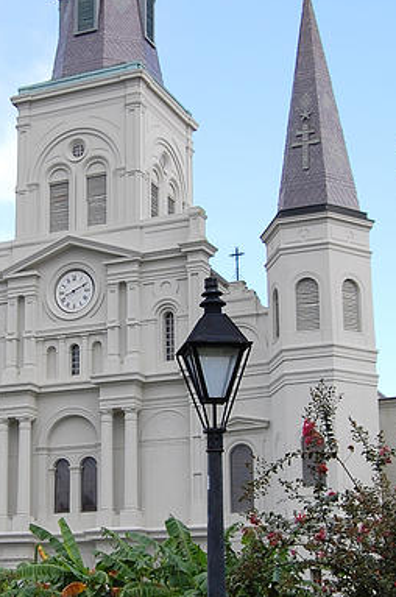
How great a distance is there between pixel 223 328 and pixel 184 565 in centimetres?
1502

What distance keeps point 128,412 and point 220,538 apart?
3392cm

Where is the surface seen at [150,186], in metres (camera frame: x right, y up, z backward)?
(-1.80, 4.22, -46.40)

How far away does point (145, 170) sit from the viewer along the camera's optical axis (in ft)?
151

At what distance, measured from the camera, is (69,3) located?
5084 cm

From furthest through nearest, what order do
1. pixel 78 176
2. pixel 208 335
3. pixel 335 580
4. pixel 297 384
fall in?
pixel 78 176 > pixel 297 384 > pixel 335 580 > pixel 208 335

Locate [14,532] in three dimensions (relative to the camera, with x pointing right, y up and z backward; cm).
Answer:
(-635, -812, -4227)

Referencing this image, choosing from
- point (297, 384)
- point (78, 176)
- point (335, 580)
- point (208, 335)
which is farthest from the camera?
point (78, 176)

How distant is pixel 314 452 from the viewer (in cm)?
1153

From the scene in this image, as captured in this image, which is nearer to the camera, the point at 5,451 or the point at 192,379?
the point at 192,379

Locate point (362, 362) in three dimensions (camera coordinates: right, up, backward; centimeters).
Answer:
(522, -204, -3979)

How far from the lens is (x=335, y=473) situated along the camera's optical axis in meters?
38.5

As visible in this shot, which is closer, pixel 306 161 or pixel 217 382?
pixel 217 382

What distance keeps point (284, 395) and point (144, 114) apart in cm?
1308

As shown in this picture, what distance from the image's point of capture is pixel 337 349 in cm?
3936

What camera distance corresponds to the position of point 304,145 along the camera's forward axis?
42.4 meters

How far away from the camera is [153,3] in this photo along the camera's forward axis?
52.3 m

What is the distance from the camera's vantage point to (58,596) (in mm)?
23494

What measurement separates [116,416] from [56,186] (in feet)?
31.7

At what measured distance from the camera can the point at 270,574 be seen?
15592 millimetres

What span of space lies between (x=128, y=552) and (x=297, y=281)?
55.7ft

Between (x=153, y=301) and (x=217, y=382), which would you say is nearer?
(x=217, y=382)

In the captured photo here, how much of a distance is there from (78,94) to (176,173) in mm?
5127
